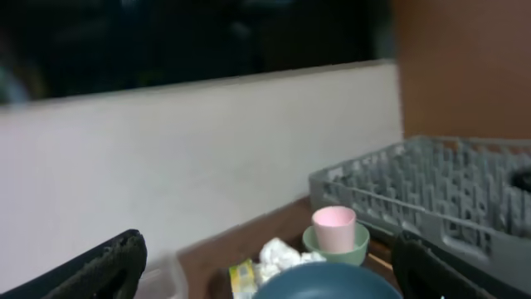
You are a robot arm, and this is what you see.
The direction the green bowl at [353, 257] must move sideways to be horizontally centred in the image is left.
The correct sideways move for the gripper to line up with the pink cup at [333, 218] is to the right.
